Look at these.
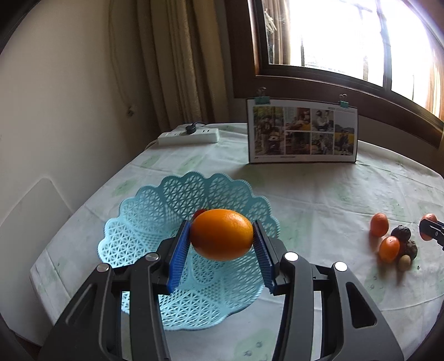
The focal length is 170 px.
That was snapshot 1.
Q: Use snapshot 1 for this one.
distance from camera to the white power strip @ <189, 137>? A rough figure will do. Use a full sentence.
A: The estimated depth of the white power strip @ <189, 137> from the camera is 19 inches.
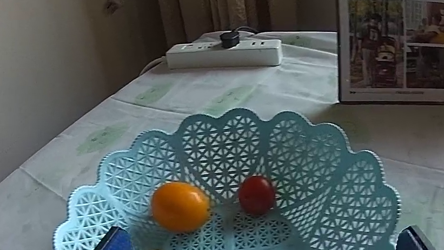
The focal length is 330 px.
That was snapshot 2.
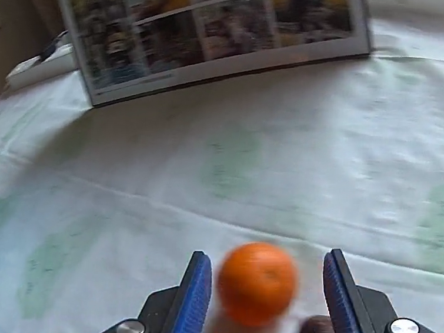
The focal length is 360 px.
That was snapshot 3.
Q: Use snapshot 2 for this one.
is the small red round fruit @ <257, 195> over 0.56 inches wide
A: yes
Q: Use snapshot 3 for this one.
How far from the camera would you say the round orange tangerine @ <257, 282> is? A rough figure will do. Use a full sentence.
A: Relative to the camera, the round orange tangerine @ <257, 282> sits at a depth of 6 inches.
